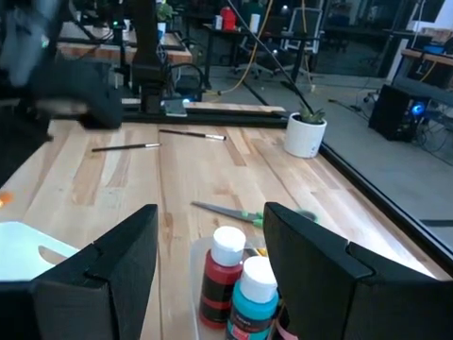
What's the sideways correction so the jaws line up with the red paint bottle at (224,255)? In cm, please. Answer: right: 1.7
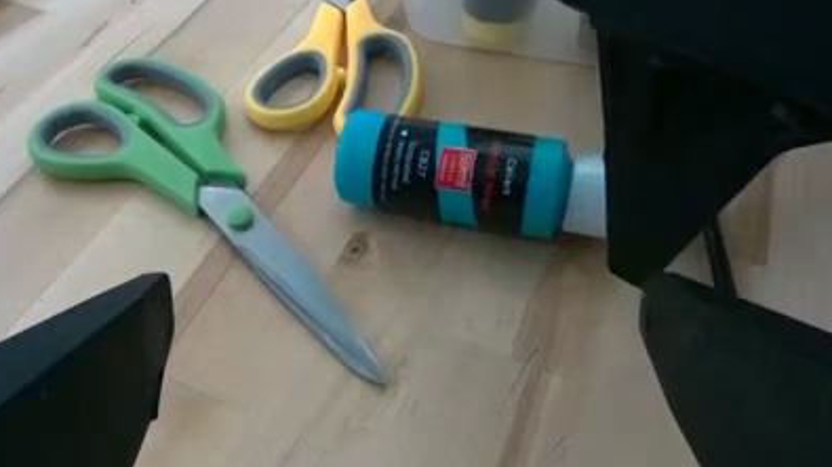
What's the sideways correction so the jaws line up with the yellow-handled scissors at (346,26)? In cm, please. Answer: left: 1.3
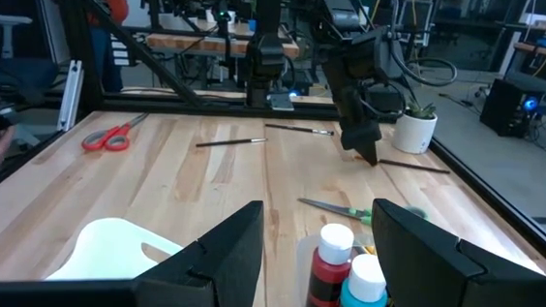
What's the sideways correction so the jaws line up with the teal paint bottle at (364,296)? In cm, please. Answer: right: 3.9
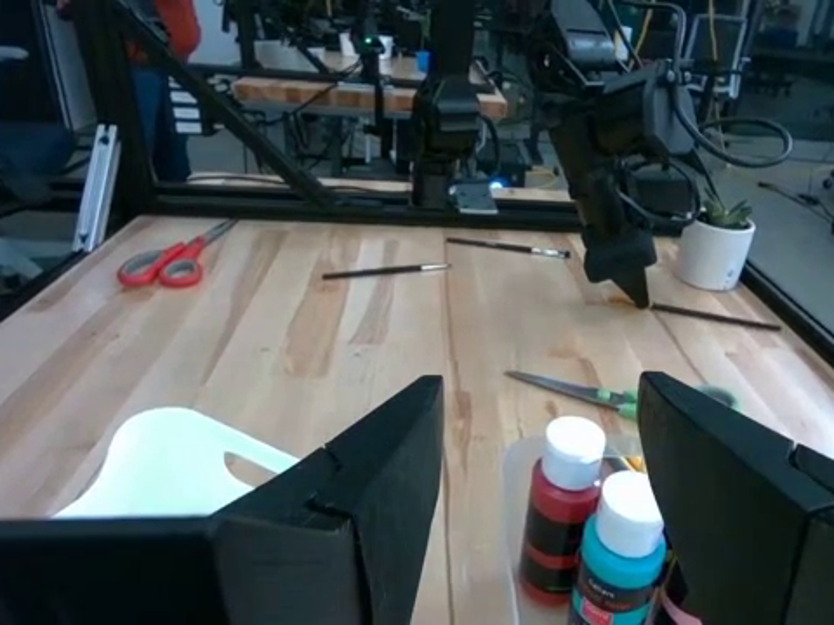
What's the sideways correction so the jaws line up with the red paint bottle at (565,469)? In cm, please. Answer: right: 1.7
